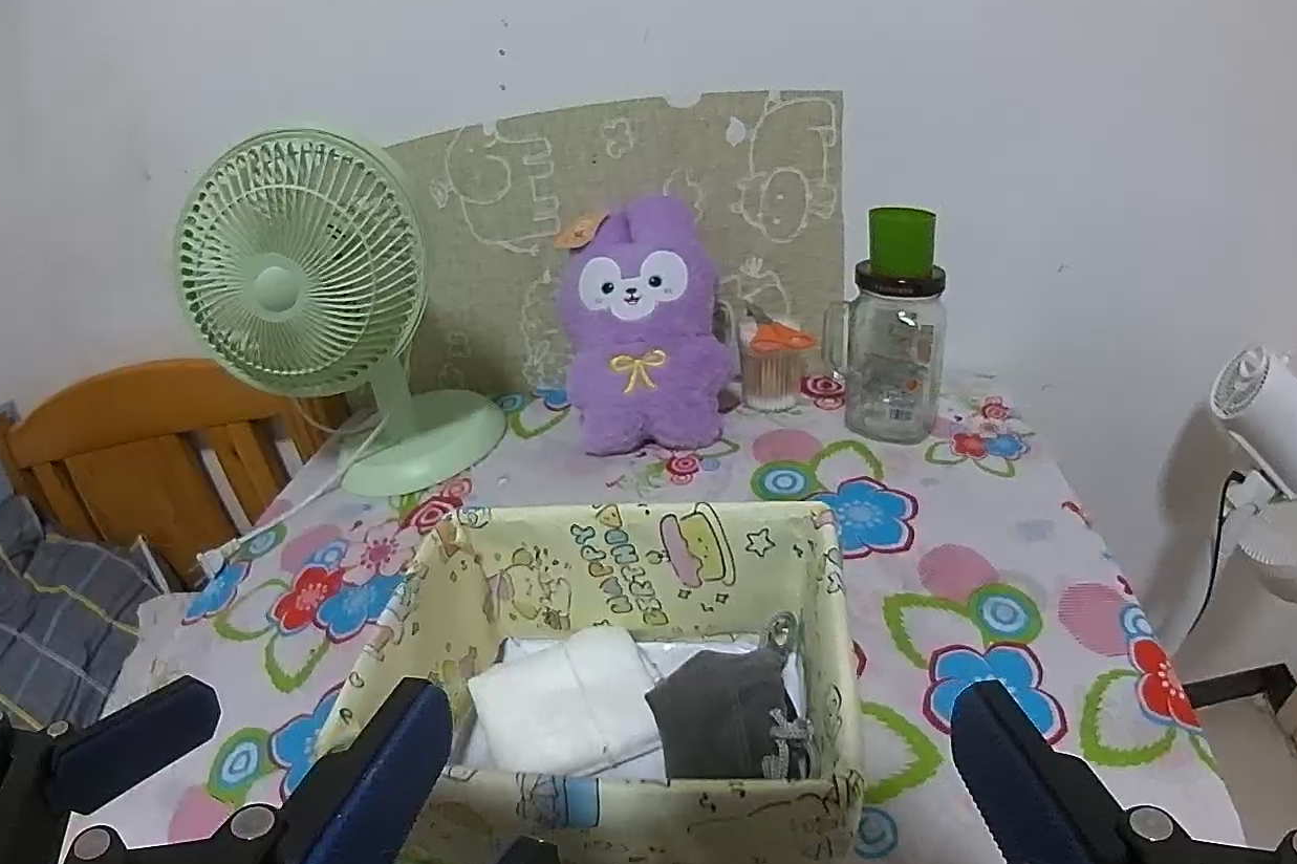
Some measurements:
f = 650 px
**Question:** Image question: is the purple plush toy up or down from the folded white cloth seen at 564,707?
**Answer:** Up

**Question:** Is the width of the purple plush toy greater than 2 inches? Reply YES or NO.
**Answer:** YES

**Question:** With respect to the pale yellow cartoon-print fabric box seen at 643,822, does the purple plush toy appear down or up in the frame?
**Answer:** Up

**Question:** in the photo, does the grey cloth seen at 721,717 have to go down or up to get to the purple plush toy?
**Answer:** Up

**Question:** Against the purple plush toy as a reference, what is the depth of the pale yellow cartoon-print fabric box seen at 643,822 relative to the camera? Answer farther or closer.
**Answer:** Closer

**Question:** Would carrying the pale yellow cartoon-print fabric box seen at 643,822 to the folded white cloth seen at 564,707 move it farther from the camera or closer to the camera?
**Answer:** Farther

**Question:** If someone dragged the grey cloth seen at 721,717 to the purple plush toy, would that drag bring the object closer to the camera or farther from it?
**Answer:** Farther

